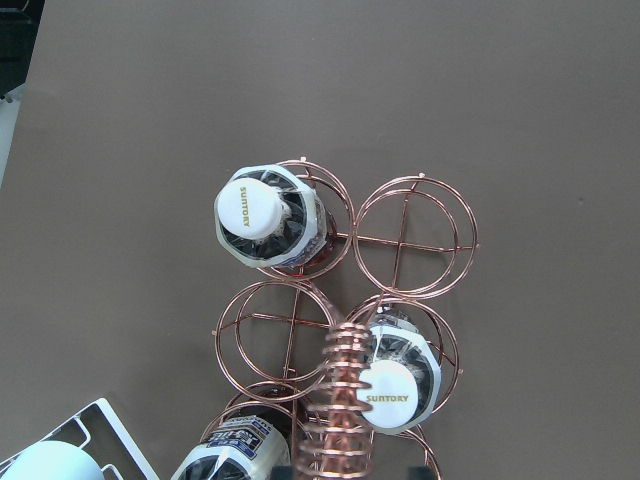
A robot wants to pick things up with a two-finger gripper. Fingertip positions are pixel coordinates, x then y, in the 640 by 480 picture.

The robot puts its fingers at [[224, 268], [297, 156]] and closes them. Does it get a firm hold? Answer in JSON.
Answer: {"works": true}

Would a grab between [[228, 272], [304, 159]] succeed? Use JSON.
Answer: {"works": true}

